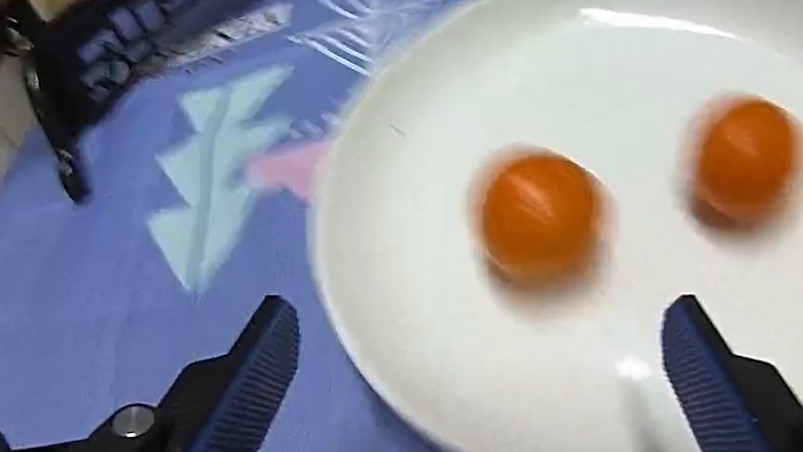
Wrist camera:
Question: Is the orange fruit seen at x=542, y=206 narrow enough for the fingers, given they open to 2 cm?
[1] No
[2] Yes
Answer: 1

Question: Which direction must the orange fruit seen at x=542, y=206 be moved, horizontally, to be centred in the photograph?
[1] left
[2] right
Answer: 1

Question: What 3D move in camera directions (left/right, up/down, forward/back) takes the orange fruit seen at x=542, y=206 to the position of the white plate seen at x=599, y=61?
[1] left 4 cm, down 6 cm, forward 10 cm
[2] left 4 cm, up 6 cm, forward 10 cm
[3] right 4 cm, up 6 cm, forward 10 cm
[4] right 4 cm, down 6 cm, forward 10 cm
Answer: 3

